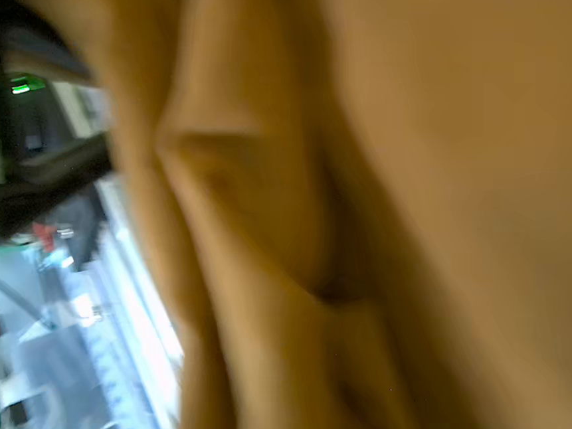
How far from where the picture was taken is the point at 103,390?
0.991ft

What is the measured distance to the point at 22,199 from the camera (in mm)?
116

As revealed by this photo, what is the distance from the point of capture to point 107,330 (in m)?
0.277

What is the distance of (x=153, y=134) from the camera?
92 millimetres

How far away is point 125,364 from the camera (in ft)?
0.867

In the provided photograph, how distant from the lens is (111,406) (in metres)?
0.295
